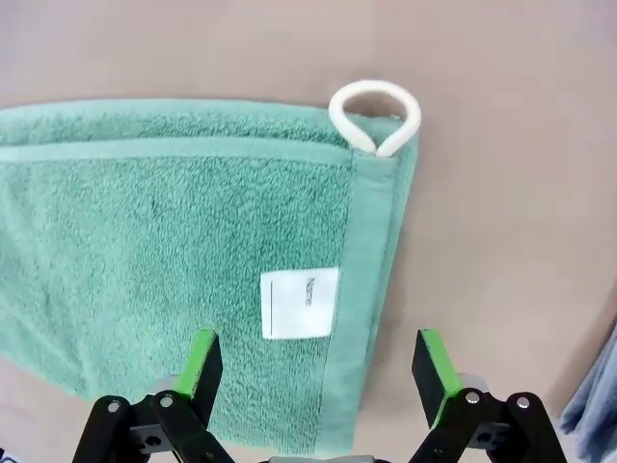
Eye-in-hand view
[request] Is the surface at [344, 285] less than 290 mm away from where the picture was taken?
[reply] Yes
[request] What's the camera depth reading for the surface at [104, 236]? [millimeters] Tell me briefly.
[reply] I'd say 145 mm.
[request] Distance between the surface at [165, 98] and the surface at [561, 100] please
[millimeters] Tell me briefly.
[reply] They're about 165 mm apart.
[request] How far does the camera sit from the surface at [561, 100]? [millimeters] Tell me briefly.
[reply] About 113 mm from the camera.
[request] How far from the camera would you say the surface at [457, 432] is? [millimeters] Tell me briefly.
[reply] Estimated at 81 mm.
[request] please estimate depth for the surface at [436, 88]
[millimeters] Tell me briefly.
[reply] It's 118 mm away.
[request] Say how far the surface at [344, 285] is from the surface at [29, 211]. [millimeters] Tell me briefly.
[reply] 167 mm
[request] Guess how far the surface at [165, 98] is from the lens. [millimeters] Tell me briefly.
[reply] Approximately 125 mm.
